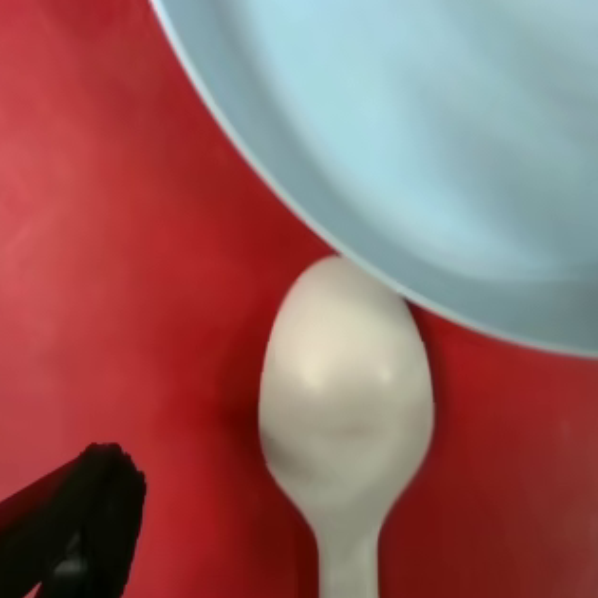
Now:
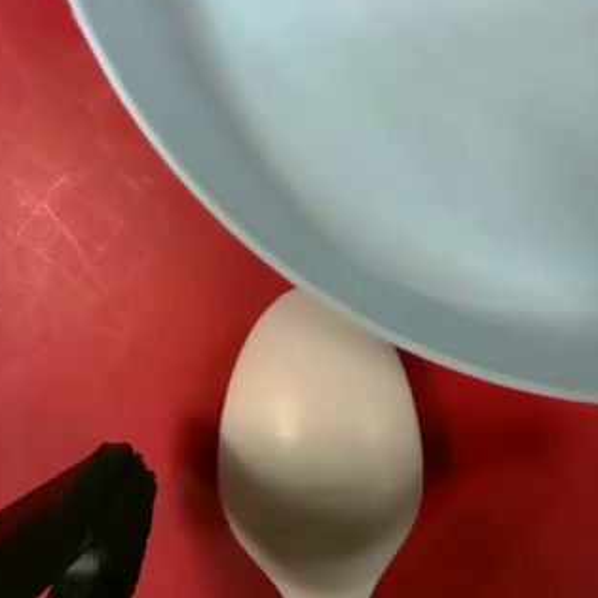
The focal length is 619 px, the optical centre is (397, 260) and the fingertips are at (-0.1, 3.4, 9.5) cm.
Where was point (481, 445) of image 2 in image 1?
[478, 390]
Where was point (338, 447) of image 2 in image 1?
[361, 393]
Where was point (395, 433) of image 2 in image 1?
[409, 382]
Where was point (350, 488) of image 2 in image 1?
[369, 427]
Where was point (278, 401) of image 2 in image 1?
[309, 357]
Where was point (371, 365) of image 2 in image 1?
[389, 324]
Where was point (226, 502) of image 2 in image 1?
[265, 445]
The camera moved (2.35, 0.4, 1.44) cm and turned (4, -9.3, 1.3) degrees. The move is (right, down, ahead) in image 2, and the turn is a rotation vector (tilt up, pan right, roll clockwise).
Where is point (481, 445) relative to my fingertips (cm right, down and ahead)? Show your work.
Match in image 1: (478, 390)
Lens distortion: small
Corrected for the turn = (478, 390) rotated by (-4, 9.3, -1.3) degrees = (589, 438)
Disparity in x = 589 - 481 = 108 px
Pixels from centre = 589 - 397 = 192 px
Depth = (focal length · move right - pixels from centre · move ahead) / disparity = (619 · 2.35 - 192 · 1.44) / 108 = (1454.65 - 276.48) / 108 = 1178.17 / 108 = 10.9 cm
Right of the camera = (x - centre x) · depth / focal length = (481 - 397) · 10.9 / 619 = 1.5 cm
Down from the camera = (y - centre y) · depth / focal length = (445 - 260) · 10.9 / 619 = 3.3 cm
Offset = (right, down, depth) - fingertips = (1.5, 3.3, 10.9) - (-0.1, 3.4, 9.5) = (1.6, -0.1, 1.4) cm
Would closing now pinch that exact spot? maybe
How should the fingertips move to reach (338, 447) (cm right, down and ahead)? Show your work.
Match in image 1: (361, 393)
Lens distortion: small
Corrected for the turn = (361, 393) rotated by (-4, 9.3, -1.3) degrees = (466, 439)
Disparity in x = 466 - 338 = 128 px
Pixels from centre = 466 - 397 = 69 px
Depth = (focal length · move right - pixels from centre · move ahead) / disparity = (619 · 2.35 - 69 · 1.44) / 128 = (1454.65 - 99.36) / 128 = 1355.29 / 128 = 10.6 cm
Right of the camera = (x - centre x) · depth / focal length = (338 - 397) · 10.6 / 619 = -1.0 cm
Down from the camera = (y - centre y) · depth / focal length = (447 - 260) · 10.6 / 619 = 3.2 cm
Offset = (right, down, depth) - fingertips = (-1.0, 3.2, 10.6) - (-0.1, 3.4, 9.5) = (-0.9, -0.2, 1.1) cm
Would closing now pinch that exact spot? maybe
